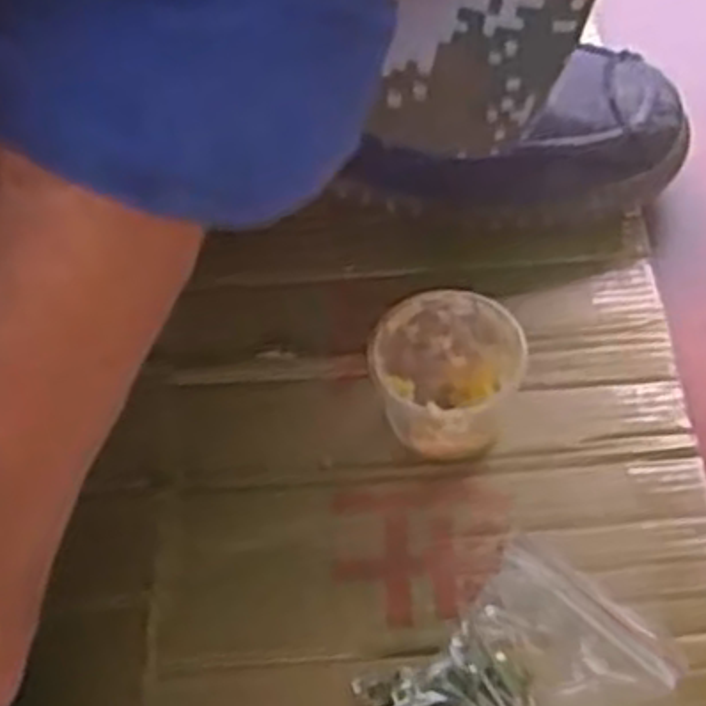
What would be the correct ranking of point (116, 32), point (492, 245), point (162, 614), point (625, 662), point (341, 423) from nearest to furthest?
1. point (116, 32)
2. point (625, 662)
3. point (162, 614)
4. point (341, 423)
5. point (492, 245)

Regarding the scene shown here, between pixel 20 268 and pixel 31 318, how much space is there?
0.010 m

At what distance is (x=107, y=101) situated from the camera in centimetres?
23.8

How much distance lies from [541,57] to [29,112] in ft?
0.657

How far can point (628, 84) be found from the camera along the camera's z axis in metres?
0.476

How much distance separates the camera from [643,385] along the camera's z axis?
1.425ft

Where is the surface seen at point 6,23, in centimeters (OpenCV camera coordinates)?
(-6.8, -6.4, 23.8)

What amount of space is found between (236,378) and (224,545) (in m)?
0.074

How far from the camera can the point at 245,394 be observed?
445 mm

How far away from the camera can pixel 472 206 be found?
481 mm

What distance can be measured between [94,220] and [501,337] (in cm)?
20.8

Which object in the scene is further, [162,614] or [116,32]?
[162,614]

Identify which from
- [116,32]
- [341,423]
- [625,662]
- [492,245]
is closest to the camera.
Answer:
[116,32]

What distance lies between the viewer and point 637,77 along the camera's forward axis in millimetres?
478

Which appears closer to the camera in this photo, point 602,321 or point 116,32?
point 116,32

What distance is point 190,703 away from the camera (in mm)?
368

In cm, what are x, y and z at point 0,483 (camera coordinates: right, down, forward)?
(-7.1, 2.6, 23.4)

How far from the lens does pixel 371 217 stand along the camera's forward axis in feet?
1.616

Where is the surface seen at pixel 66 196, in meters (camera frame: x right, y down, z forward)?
(-0.058, -0.031, 0.240)

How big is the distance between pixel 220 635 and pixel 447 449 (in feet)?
0.346

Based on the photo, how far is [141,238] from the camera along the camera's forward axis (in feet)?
0.817

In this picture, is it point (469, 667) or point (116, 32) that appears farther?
point (469, 667)

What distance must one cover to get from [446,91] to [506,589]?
0.164 m
